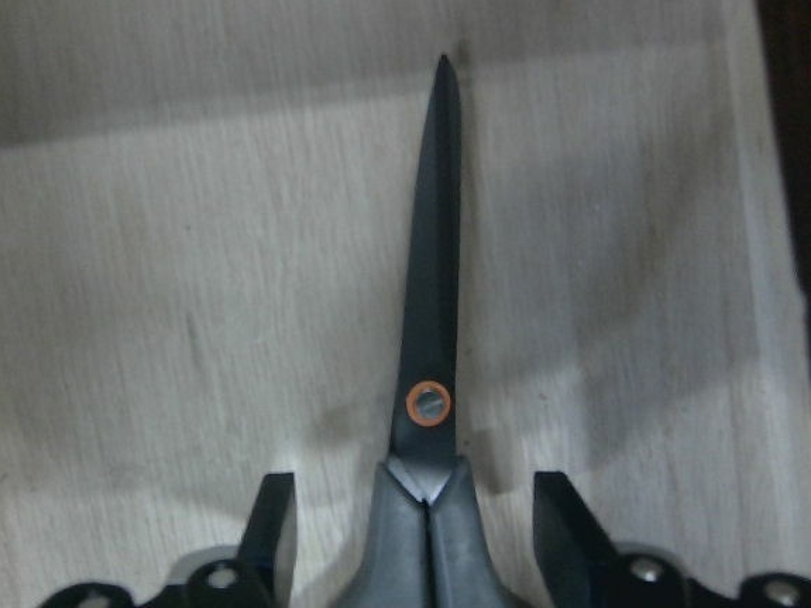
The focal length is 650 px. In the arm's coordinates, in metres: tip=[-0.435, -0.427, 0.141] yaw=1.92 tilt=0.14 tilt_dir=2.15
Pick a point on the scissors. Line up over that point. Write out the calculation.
Scissors: at (433, 285)
Spot straight below the gripper: (414, 505)
Gap right in the picture ≈ 0.000 m
Gap up in the picture ≈ 0.055 m
Picture right, in the arm's axes = (cos(yaw), sin(yaw)) = (cos(1.92), sin(1.92)) = (-0.342, 0.940)
Picture up, in the arm's axes = (-sin(yaw), cos(yaw)) = (-0.940, -0.342)
Move = gap right * picture right + gap up * picture up = 0.000 * (-0.342, 0.940) + 0.055 * (-0.940, -0.342) = (-0.052, -0.019) m
Goal = tip + move = (-0.435, -0.427) + (-0.052, -0.019) = (-0.487, -0.446) m
Length of the move = sqrt((-0.052)^2 + (-0.019)^2) = 0.055 m
Lined up to begin with (within 0.02 m)? 0.055 >= 0.02, so no
